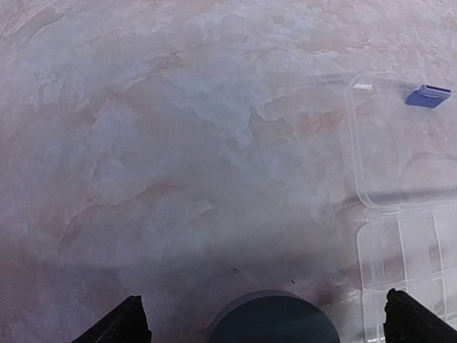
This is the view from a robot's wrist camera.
Q1. Checking alignment with the blue latch: does the arm go left or right?
A1. Right, no doubt.

Q2. How far are the pincers' tips from the dark round cap, in m?
A2. It's 0.008 metres.

Q3. The blue latch relative to the end effector axis, up/down, as seen from the wrist camera, in m?
A3. Around 0.059 metres up, I think.

